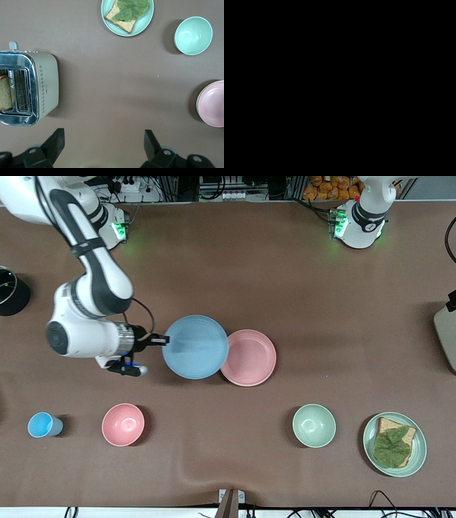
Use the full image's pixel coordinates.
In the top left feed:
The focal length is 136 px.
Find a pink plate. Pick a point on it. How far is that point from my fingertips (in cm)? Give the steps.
Where the fingertips would meet: pixel (104, 136), depth ≈ 16.4 cm
Pink plate: pixel (213, 103), depth ≈ 57.4 cm
Ahead = object depth − fingertip depth = 57.4 − 16.4 = 41.0 cm
Right of the fingertips ≈ 44.0 cm
Down from the fingertips ≈ 1.4 cm
Distance = √(ahead² + right² + down²) = √(41.0² + 44.0² + 1.4²) = 60.2 cm
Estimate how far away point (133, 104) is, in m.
0.607
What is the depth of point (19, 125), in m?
0.466
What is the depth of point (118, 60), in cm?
57.0
